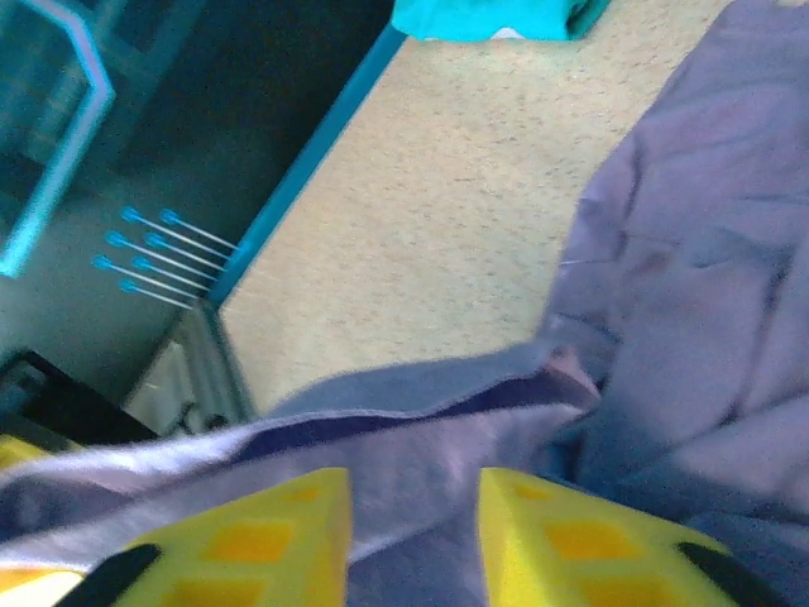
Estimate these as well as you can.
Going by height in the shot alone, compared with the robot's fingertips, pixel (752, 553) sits lower.
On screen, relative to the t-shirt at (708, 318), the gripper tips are lower.
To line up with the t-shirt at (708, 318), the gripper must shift right.
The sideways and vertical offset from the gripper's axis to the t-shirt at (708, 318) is 128 millimetres to the right and 25 millimetres down.
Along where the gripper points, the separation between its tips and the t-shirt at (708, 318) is 120 millimetres.
